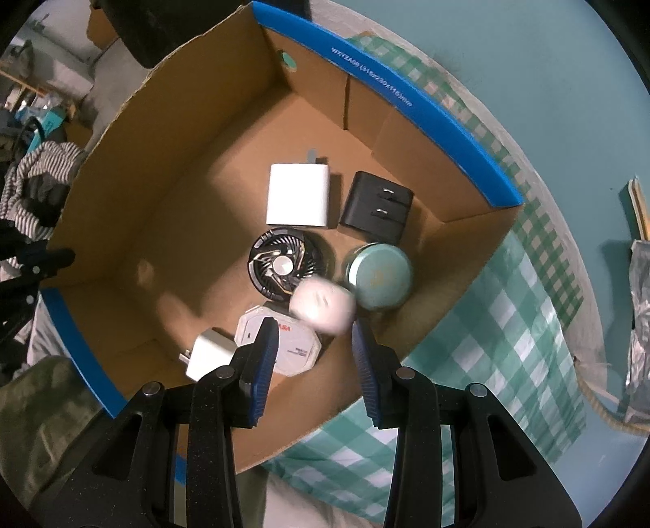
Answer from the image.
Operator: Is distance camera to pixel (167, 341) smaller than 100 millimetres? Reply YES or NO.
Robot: NO
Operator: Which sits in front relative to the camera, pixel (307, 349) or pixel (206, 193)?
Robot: pixel (307, 349)
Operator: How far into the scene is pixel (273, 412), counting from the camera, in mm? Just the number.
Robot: 168
